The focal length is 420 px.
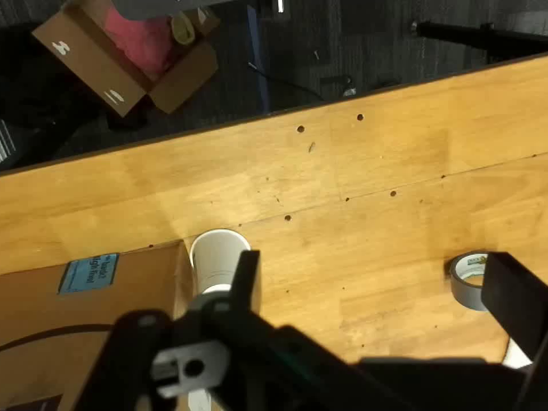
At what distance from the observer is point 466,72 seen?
0.551 meters

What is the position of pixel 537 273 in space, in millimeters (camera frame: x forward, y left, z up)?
(721, -467, -121)

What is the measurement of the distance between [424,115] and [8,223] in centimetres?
57.9

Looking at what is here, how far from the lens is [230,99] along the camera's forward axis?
154.4 centimetres

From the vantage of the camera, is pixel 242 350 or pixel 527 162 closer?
pixel 242 350

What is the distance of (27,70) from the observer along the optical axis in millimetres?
1338

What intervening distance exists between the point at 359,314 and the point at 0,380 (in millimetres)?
507

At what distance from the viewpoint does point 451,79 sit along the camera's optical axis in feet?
1.786

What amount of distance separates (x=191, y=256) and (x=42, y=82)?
105.0 centimetres

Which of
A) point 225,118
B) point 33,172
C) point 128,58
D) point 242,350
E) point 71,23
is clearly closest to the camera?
point 242,350

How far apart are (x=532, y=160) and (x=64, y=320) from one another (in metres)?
0.676

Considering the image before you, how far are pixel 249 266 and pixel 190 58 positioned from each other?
1.327 metres

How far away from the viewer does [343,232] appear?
63.4 cm

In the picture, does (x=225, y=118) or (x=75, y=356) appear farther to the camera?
(x=225, y=118)

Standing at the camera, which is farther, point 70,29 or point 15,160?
point 70,29

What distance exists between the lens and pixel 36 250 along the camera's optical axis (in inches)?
23.60

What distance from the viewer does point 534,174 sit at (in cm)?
62.2

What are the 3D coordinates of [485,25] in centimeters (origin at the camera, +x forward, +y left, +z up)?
(151.7, -78.2, 66.4)

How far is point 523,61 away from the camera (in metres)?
0.547

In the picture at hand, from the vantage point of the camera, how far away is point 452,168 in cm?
60.3

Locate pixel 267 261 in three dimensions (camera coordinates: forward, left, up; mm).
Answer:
(645, 10, -87)

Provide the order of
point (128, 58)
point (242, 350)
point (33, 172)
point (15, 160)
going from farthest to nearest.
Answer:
1. point (128, 58)
2. point (15, 160)
3. point (33, 172)
4. point (242, 350)

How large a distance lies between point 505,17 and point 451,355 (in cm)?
132.2
